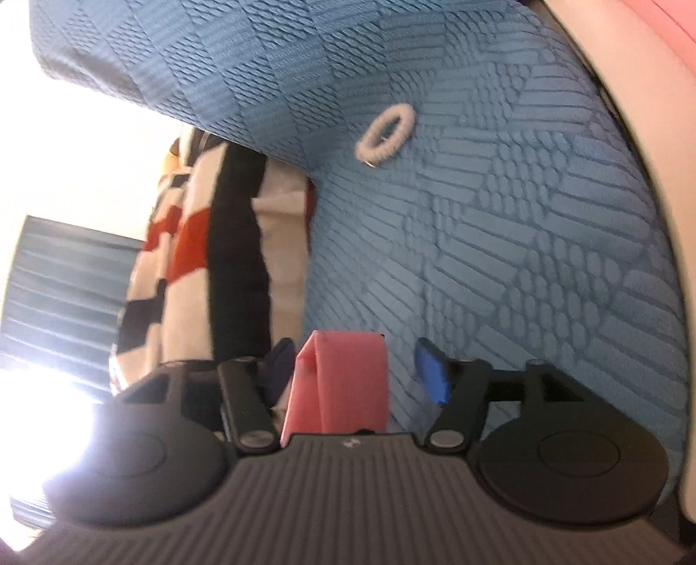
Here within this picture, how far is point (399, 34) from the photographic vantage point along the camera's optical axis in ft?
0.70

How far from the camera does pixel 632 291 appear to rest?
98mm

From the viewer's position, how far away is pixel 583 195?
12.4cm

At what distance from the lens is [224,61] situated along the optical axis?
234mm

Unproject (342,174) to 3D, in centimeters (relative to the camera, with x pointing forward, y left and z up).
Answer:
(35.5, 1.6, 11.8)

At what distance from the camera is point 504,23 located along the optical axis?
0.556 ft

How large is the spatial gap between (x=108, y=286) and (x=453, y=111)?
7.263ft

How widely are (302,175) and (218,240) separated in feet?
0.46

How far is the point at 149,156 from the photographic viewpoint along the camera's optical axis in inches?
55.91

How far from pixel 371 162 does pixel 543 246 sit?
19.0cm

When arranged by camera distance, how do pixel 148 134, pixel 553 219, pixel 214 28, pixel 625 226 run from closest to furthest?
pixel 625 226 < pixel 553 219 < pixel 214 28 < pixel 148 134

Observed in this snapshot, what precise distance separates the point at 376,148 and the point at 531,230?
174 mm

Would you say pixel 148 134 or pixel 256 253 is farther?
pixel 148 134

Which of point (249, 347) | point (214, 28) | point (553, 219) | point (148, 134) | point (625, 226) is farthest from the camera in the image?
point (148, 134)

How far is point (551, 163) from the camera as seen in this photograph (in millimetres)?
141

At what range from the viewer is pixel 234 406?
0.07 m

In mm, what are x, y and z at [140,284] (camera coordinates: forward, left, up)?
(435, 342, -10)

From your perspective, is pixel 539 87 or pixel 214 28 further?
pixel 214 28

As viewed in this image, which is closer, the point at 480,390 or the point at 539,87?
the point at 480,390

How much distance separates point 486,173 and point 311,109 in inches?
7.67

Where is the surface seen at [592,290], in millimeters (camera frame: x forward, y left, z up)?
(116, -104, -6)

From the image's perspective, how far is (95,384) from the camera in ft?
4.91

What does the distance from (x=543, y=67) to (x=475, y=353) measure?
0.18 metres
